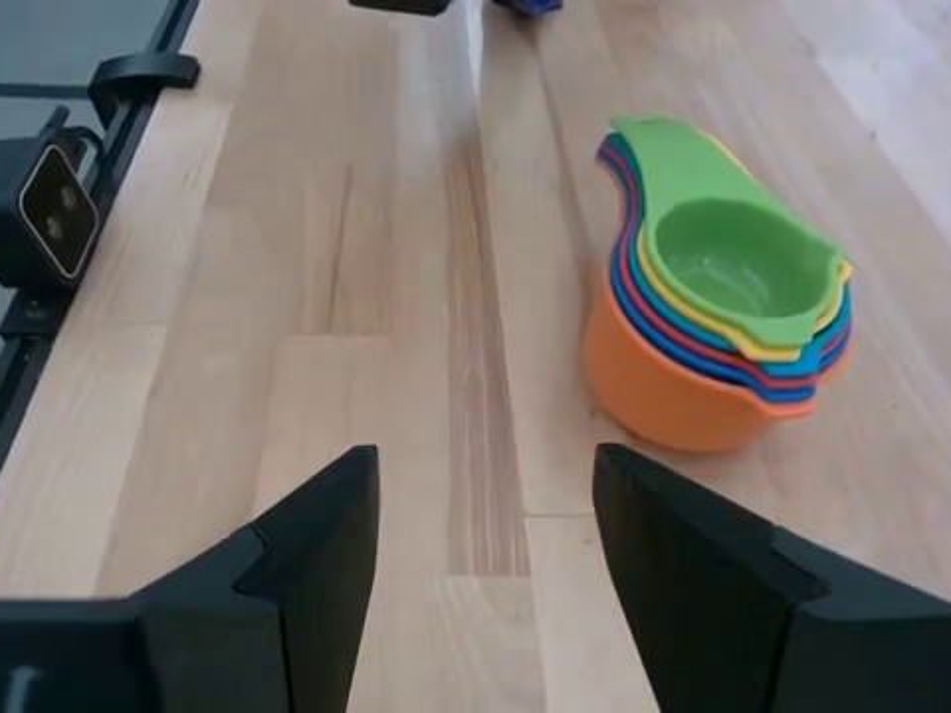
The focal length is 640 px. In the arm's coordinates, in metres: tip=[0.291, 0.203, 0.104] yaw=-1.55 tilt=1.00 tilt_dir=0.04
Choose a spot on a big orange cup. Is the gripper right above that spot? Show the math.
Big orange cup: pixel (682, 408)
Where the gripper would land: (464, 639)
Offset right in the picture ≈ 0.073 m
Offset up in the picture ≈ 0.064 m
Picture right, in the arm's axes = (cos(yaw), sin(yaw)) = (cos(-1.55), sin(-1.55)) = (0.021, -1.000)
Picture up, in the arm's axes = (-sin(yaw), cos(yaw)) = (1.000, 0.021)
Move = offset right × picture right + offset up × picture up = 0.073 × (0.021, -1.000) + 0.064 × (1.000, 0.021) = (0.066, -0.072) m
Goal = tip + move = (0.291, 0.203) + (0.066, -0.072) = (0.357, 0.131) m
Length of the move = √(0.066² + (-0.072)²) = 0.098 m
Lined up (within 0.02 m)? 0.098 ≥ 0.02, so no
